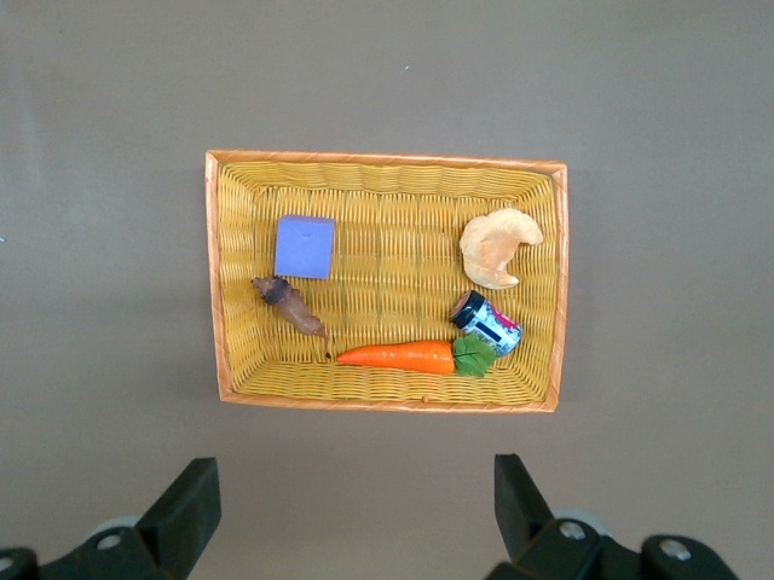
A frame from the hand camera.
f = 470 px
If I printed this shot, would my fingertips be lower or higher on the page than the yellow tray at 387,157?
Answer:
lower
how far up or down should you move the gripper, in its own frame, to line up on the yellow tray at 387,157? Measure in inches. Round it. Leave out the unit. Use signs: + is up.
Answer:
6
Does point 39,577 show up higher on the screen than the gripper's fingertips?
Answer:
no
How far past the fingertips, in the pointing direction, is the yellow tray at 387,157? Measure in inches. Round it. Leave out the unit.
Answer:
14
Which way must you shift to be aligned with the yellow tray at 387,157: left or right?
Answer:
right
